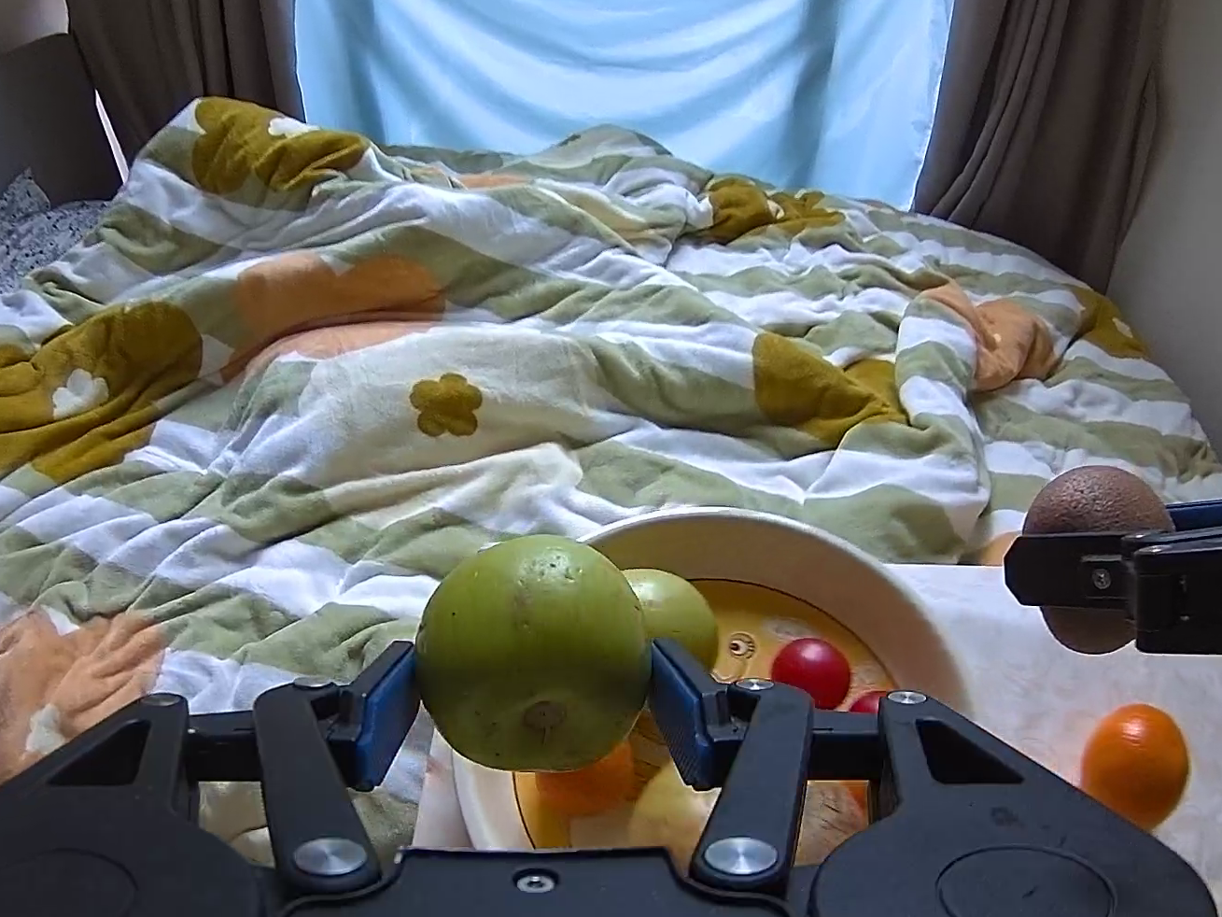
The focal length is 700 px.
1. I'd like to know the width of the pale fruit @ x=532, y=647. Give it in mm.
~46 mm
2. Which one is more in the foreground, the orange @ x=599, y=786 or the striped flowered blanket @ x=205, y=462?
the orange
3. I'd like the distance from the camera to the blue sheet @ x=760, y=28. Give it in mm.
~1055 mm
